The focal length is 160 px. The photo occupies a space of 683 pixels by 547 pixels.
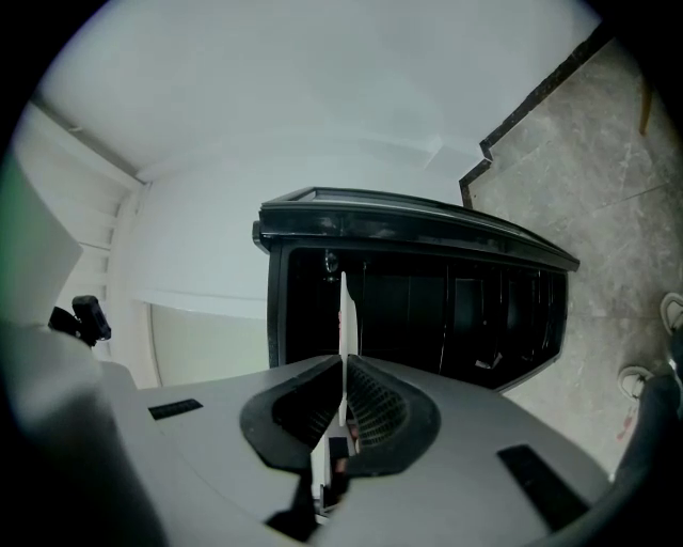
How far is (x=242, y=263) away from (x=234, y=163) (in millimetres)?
783

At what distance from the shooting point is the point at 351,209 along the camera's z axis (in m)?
0.226

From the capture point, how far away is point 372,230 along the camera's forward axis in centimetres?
24.1

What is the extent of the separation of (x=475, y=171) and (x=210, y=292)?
2.008 meters

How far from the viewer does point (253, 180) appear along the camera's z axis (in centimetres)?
91.0

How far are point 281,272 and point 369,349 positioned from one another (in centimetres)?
49.6

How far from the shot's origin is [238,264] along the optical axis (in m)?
0.845

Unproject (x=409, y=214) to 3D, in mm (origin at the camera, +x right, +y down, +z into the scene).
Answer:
(100, -90, 229)

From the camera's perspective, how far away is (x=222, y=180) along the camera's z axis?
0.901 metres

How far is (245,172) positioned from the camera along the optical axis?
913 mm

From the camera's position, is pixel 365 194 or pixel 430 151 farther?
pixel 430 151

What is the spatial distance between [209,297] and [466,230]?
1.200 m

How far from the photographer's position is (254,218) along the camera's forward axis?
88.3 centimetres

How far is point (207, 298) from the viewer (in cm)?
80.6

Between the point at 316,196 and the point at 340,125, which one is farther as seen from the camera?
the point at 340,125

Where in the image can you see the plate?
(345, 352)

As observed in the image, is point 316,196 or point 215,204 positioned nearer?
point 316,196

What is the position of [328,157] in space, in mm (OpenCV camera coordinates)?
(-108, -786, 959)
